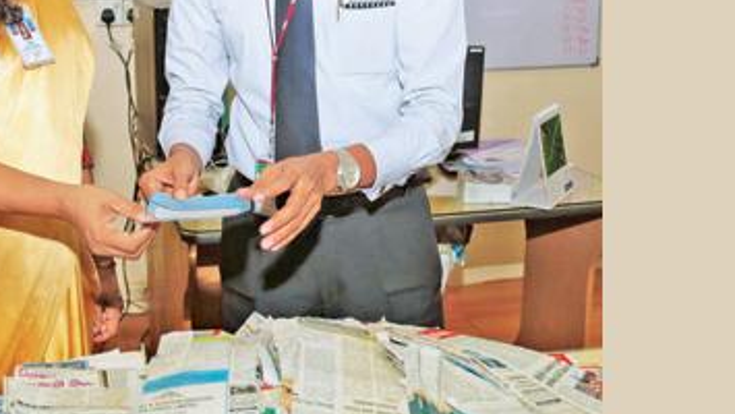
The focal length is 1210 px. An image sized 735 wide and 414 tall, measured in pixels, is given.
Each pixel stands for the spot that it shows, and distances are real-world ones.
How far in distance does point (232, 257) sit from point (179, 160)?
332mm

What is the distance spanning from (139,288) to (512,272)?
134 centimetres

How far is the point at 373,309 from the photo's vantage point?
2306 millimetres

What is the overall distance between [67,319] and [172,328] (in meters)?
0.86

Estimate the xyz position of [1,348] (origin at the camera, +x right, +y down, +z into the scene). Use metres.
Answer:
(-0.66, 0.26, 2.13)

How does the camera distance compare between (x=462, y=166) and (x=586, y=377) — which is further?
(x=462, y=166)

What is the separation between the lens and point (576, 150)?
435cm

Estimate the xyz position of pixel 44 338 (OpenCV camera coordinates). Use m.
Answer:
(-0.58, 0.24, 2.15)

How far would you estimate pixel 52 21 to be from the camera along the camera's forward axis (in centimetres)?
208

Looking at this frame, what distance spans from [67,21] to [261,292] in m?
0.62

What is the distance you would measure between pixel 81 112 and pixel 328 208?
0.49 meters

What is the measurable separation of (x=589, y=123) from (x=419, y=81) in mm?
2250

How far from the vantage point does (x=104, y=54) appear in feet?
11.6

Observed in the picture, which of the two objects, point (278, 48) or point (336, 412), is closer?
point (336, 412)

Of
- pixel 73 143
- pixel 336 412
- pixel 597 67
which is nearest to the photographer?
pixel 336 412

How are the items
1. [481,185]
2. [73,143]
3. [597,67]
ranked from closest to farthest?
[73,143]
[481,185]
[597,67]

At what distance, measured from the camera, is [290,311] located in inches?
90.4

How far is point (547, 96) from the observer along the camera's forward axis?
4.30 m

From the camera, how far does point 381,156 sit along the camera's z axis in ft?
6.92

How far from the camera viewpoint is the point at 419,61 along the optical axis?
86.7 inches

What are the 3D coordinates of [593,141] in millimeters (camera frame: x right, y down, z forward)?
(777, -229, 4366)

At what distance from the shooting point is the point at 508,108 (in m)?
4.26

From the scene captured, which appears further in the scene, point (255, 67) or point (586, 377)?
point (255, 67)
